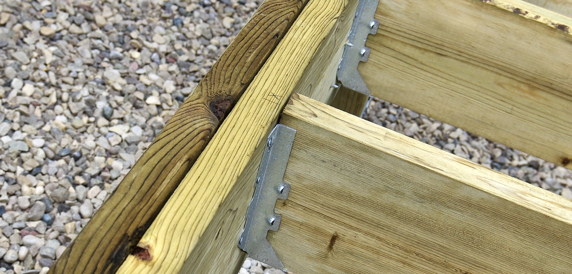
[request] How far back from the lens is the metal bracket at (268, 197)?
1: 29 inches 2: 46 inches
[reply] 1
